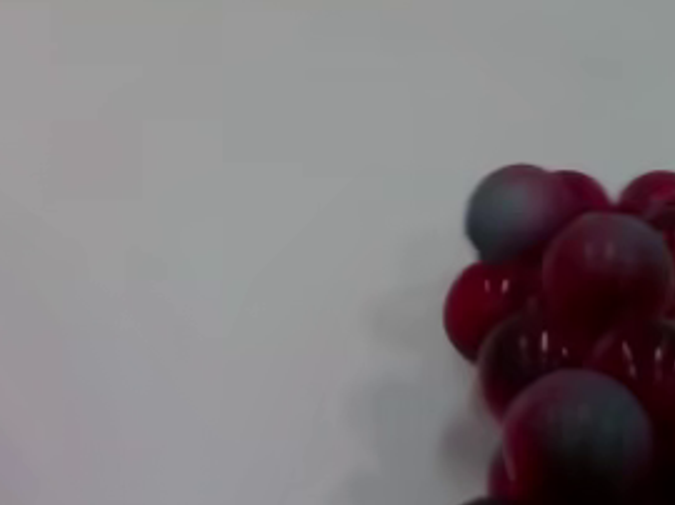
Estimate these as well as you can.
Input: distance from camera to pixel <188, 471>? Round it. Write numbers in words.
Output: Twenty-five centimetres.
Input: How far into the scene is pixel <443, 241>, counting from the camera? Round it. Write numbers in words.
Output: Thirty centimetres.
Input: Need depth of pixel <511, 123> from the camera. Round it. Write numbers in words.
Output: Thirty-four centimetres.
Input: Checking: how far is pixel <188, 471> from pixel <3, 6>? Round it. Write numbers in words.
Output: Seventeen centimetres.
Input: Along the viewing direction, how far away is pixel <3, 6>? Round it. Write numbers in words.
Output: Thirty-seven centimetres.
Input: Measure how far pixel <391, 358> and pixel <443, 241> are from each other. Round it. Write numbers in words.
Output: Four centimetres.
Input: Which one's further back, pixel <351, 196> or pixel <416, 8>?
Output: Pixel <416, 8>.
Input: Tell me how far into the scene pixel <391, 358> sits, measured from the camera. Round it. Write numbers in words.
Output: Twenty-seven centimetres.
